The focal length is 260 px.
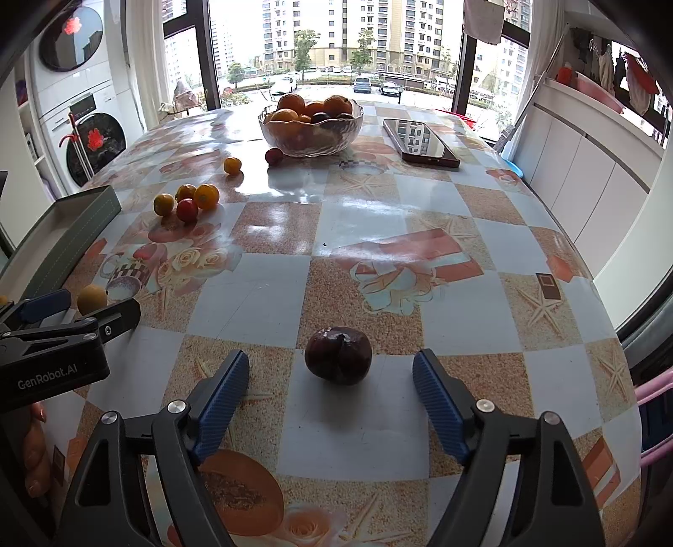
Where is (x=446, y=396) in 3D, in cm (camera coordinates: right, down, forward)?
(4.1, 3.8, 7.8)

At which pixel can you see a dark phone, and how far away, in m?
(421, 143), 0.282 m

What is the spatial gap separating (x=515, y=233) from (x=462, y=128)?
33.3cm

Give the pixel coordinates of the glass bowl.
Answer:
[311, 145]

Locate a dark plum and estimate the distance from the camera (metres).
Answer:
(339,356), 0.102 metres

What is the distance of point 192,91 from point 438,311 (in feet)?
6.019

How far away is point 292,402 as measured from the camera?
0.359ft

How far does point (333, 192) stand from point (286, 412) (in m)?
0.179

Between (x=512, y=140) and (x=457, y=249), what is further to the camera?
(x=512, y=140)

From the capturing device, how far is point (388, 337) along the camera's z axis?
5.11 inches

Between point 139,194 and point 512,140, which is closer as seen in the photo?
point 139,194

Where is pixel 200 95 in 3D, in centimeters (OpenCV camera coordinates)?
(-86.0, -127.5, 119.8)

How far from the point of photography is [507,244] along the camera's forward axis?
17.6cm

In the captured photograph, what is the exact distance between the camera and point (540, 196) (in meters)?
1.139

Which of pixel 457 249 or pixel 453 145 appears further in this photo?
pixel 453 145

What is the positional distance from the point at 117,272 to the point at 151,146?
397mm

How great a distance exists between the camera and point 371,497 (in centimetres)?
8.1

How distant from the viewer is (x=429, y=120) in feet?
1.279

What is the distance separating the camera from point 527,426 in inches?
2.29

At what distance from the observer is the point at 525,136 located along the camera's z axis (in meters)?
1.135
